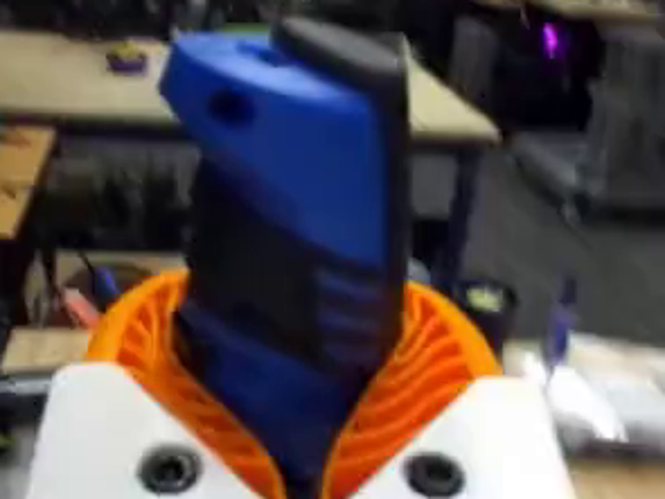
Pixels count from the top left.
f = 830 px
Could you estimate how far pixel column 616, row 95 is from the camera? Answer in a sentence. -> I'd estimate 4.15 m.
Tell me which of pixel column 3, row 114 and pixel column 630, row 150 is more distant from the lens. Tell me briefly. -> pixel column 630, row 150
Tell me the distance between pixel column 379, row 3 and pixel column 639, row 68. Tell me briefly. -> Approximately 1.70 m.
Kindly provide the distance between pixel column 618, row 414 and pixel column 616, row 95. Tell me briefly. -> Roughly 3.57 m in a straight line.
Compare pixel column 639, row 68 with pixel column 379, row 3: which one is closer to the camera? Answer in a sentence. -> Pixel column 639, row 68 is in front.
Check which of pixel column 618, row 414 and pixel column 650, row 66 is farther from the camera. Answer in a sentence. -> I think pixel column 650, row 66.
